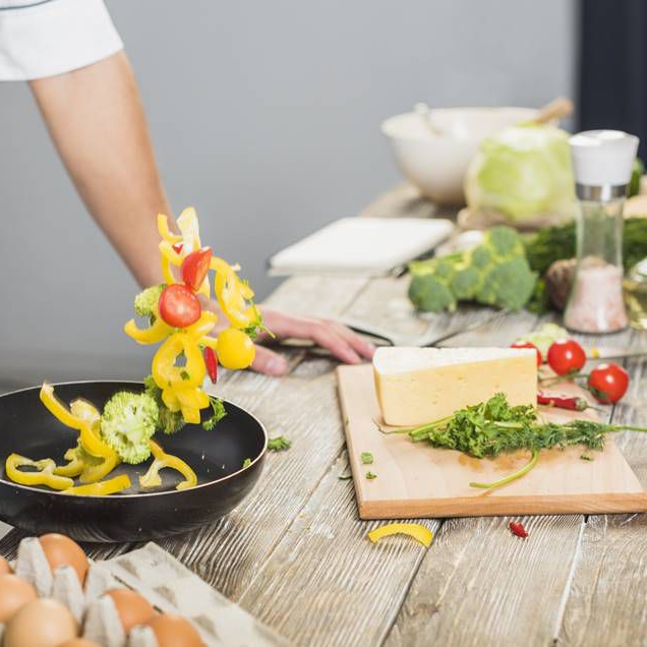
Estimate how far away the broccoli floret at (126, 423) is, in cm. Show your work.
Opposite edges: (130, 391), (130, 464)
Actual size ≈ 6.7 cm
Apparent size = 464 - 391 = 73 px
Focal length ≈ 1100 px
Distance from the camera = focal length × actual size / apparent size = 1100 × 6.7 / 73 = 101.0 cm
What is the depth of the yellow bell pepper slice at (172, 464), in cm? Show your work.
Opposite edges: (139, 478), (197, 478)
Actual size ≈ 5.6 cm
Apparent size = 197 - 139 = 58 px
Distance from the camera = focal length × actual size / apparent size = 1100 × 5.6 / 58 = 106.2 cm
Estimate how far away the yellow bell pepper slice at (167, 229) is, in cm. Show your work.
Opposite edges: (158, 214), (178, 242)
Actual size ≈ 3.1 cm
Apparent size = √((178 - 158)² + (242 - 214)²) = 34 px
Distance from the camera = focal length × actual size / apparent size = 1100 × 3.1 / 34 = 100.3 cm
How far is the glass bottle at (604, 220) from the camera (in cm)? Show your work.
Opposite edges: (604, 130), (597, 334)
Actual size ≈ 28.1 cm
Apparent size = √((604 - 597)² + (334 - 130)²) = 204 px
Distance from the camera = focal length × actual size / apparent size = 1100 × 28.1 / 204 = 151.5 cm
